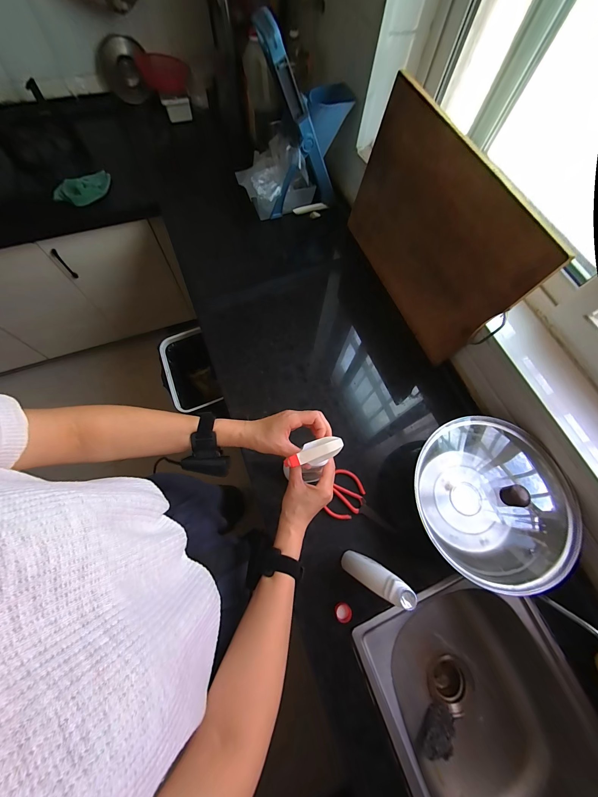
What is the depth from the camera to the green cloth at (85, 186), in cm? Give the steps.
Edges: (52, 198), (111, 184)
Physical size across the view ≈ 19.0 cm
Size in pixels = sqrt((111 - 52)^2 + (198 - 184)^2) = 61 px
Focal length ≈ 280 px
Depth = focal length * physical size / size in pixels = 280 * 19.0 / 61 = 87.2 cm
